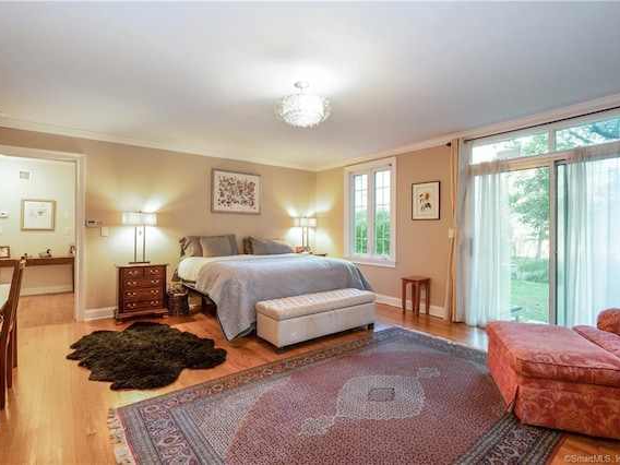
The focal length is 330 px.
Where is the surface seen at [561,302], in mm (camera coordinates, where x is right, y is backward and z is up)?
(2654, -3466, -743)

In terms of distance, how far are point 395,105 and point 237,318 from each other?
268cm

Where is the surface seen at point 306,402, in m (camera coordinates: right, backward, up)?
(-0.03, -2.24, -1.16)

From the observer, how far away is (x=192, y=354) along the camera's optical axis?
9.86 ft

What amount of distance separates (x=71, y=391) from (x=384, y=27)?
330cm

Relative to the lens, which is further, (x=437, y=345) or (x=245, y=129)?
(x=245, y=129)

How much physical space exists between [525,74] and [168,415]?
12.0ft

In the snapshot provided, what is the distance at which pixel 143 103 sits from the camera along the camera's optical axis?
3.24m

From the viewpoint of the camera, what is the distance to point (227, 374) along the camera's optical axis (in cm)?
265

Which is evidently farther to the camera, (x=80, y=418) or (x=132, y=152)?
(x=132, y=152)

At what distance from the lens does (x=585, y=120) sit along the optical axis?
3.28 metres

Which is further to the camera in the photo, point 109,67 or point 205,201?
point 205,201

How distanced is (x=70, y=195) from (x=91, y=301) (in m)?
3.00

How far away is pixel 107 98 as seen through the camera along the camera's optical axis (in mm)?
3129

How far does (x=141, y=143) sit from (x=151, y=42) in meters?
2.74

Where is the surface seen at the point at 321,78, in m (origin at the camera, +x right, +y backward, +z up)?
(0.09, -2.71, 1.28)

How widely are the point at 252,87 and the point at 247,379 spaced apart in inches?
97.1

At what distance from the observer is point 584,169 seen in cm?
323

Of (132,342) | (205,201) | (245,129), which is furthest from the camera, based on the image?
(205,201)

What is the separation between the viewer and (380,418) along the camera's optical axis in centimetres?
205

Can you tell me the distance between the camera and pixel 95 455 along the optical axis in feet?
5.56

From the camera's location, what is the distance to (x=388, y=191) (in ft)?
17.4

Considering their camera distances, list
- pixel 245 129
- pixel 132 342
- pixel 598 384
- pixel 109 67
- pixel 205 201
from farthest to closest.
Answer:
pixel 205 201, pixel 245 129, pixel 132 342, pixel 109 67, pixel 598 384
